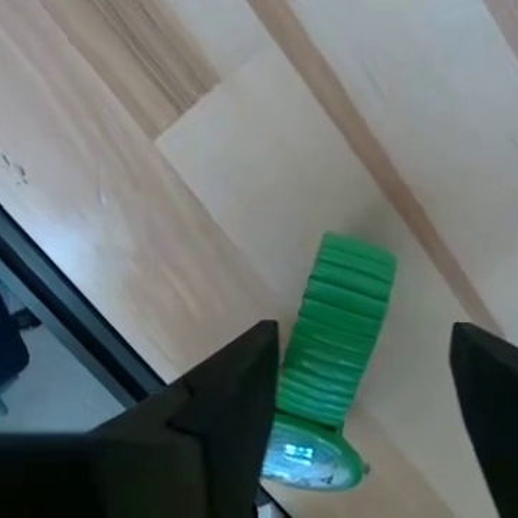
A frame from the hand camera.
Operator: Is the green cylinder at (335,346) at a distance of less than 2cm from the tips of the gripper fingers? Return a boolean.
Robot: True
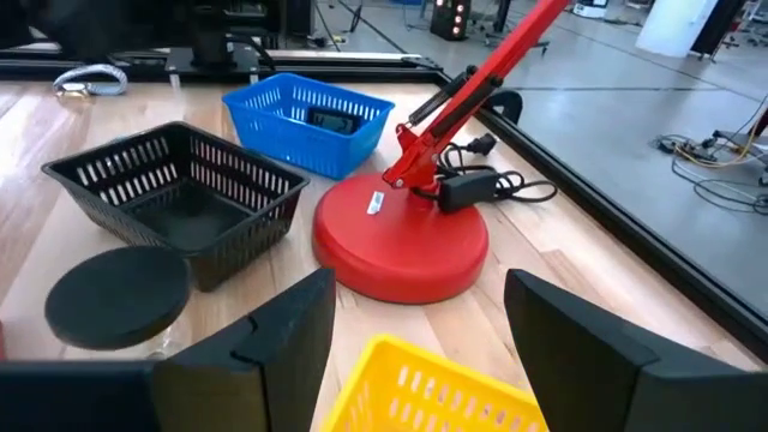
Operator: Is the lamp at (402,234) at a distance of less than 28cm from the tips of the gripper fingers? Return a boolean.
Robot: True
